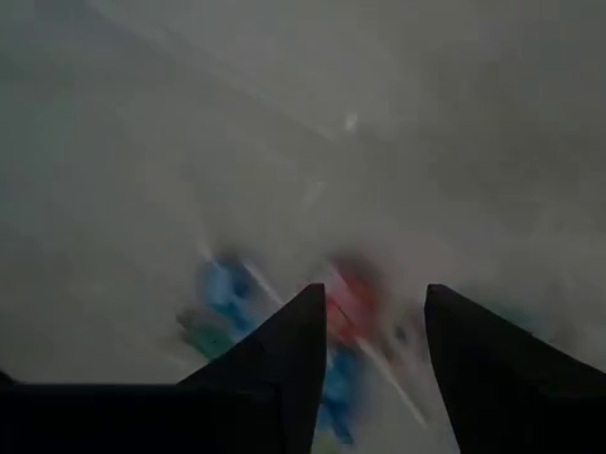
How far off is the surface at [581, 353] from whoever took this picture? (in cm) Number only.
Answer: 14.8
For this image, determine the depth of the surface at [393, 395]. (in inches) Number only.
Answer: 7.2
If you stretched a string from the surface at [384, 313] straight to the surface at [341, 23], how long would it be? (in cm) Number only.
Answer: 11.8
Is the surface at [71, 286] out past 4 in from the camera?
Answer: yes
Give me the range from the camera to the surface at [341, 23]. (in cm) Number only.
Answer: 15.1
